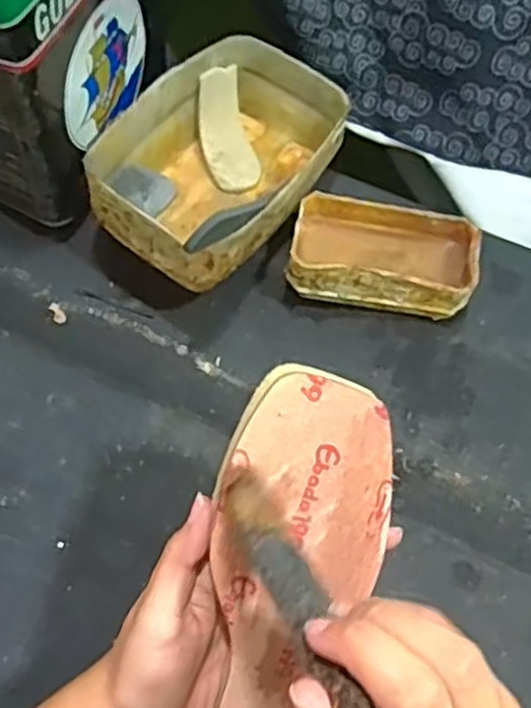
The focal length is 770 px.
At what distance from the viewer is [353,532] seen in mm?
333

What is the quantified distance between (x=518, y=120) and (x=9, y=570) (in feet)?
1.73

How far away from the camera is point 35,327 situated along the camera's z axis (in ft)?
1.81

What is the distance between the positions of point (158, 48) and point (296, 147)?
126 millimetres

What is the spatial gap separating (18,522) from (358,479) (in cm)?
24.6

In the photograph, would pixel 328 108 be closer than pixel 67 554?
No

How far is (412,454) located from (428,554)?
88 millimetres

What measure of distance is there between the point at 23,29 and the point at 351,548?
0.33m

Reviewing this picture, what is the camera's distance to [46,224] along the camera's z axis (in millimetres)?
578

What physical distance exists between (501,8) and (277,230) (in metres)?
0.24

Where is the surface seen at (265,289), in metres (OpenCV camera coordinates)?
(0.000, -0.047, 0.576)

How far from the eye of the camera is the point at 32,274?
598 mm

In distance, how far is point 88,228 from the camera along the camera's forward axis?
0.59 meters

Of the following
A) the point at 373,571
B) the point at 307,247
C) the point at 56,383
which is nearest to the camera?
the point at 373,571

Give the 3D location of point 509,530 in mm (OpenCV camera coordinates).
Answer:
(162, 118, 515)

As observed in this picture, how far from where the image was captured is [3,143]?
1.674 feet

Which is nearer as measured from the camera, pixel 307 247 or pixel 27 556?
pixel 27 556

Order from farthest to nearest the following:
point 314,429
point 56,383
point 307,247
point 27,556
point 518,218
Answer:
1. point 518,218
2. point 307,247
3. point 56,383
4. point 27,556
5. point 314,429

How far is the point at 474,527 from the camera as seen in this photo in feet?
1.66

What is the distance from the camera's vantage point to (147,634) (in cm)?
30.2

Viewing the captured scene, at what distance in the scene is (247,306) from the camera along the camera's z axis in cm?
57.9

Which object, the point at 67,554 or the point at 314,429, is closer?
the point at 314,429

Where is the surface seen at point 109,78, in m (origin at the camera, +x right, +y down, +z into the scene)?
(-0.107, -0.188, 0.532)
